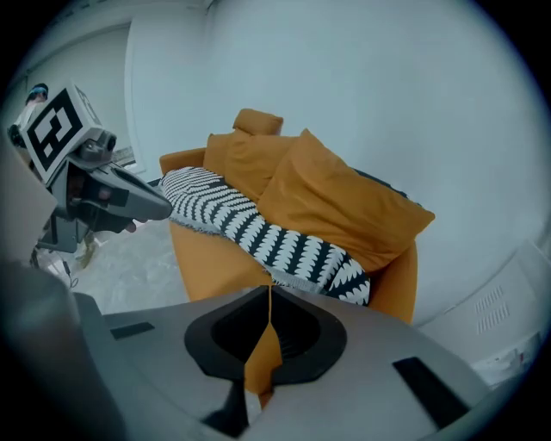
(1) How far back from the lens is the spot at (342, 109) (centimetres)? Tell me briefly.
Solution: The spot at (342, 109) appears at a camera distance of 38.3 cm.
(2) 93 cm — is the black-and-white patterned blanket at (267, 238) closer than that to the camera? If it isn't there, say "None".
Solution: Yes.
